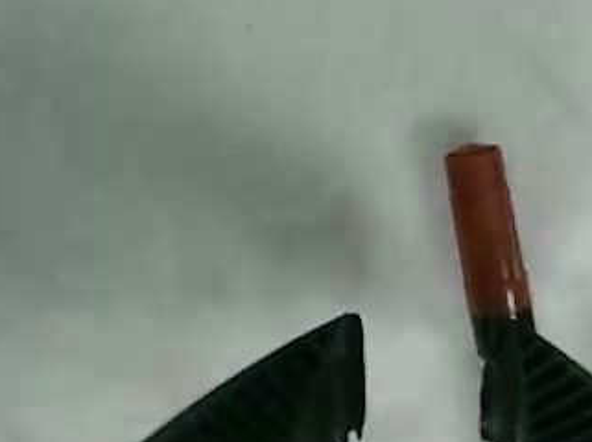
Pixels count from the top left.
Query: Let me know the depth of the brown cap. Report lengths in meters.
Result: 0.134 metres or so.
Query: how long is the brown cap actually, not in the image
Report lengths in meters.
Result: I'd put the brown cap at 0.028 metres.
